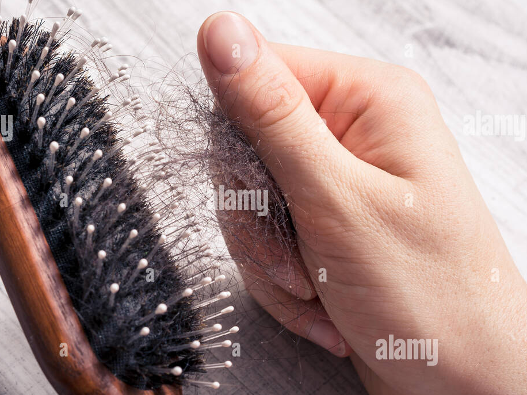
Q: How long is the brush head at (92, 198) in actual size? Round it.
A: 11 centimeters
